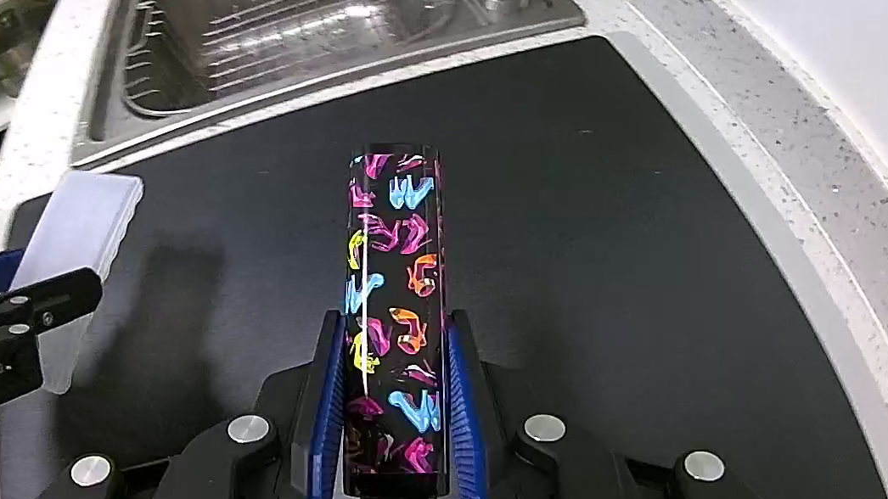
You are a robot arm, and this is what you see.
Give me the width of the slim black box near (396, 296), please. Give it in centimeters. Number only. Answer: 2.1
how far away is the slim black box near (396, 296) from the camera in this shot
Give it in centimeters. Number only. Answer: 11.0
